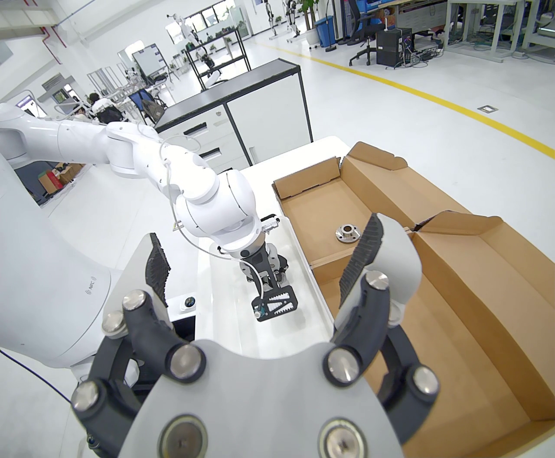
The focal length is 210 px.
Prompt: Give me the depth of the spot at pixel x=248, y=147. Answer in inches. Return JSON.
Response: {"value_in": 42.6}

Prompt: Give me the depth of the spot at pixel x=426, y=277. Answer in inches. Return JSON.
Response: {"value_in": 15.2}

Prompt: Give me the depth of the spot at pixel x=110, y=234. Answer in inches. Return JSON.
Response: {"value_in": 87.0}

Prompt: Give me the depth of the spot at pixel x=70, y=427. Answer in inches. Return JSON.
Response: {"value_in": 43.8}

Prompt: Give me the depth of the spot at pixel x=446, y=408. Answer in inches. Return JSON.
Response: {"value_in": 10.2}

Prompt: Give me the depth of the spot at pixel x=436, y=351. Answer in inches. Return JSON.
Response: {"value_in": 12.2}

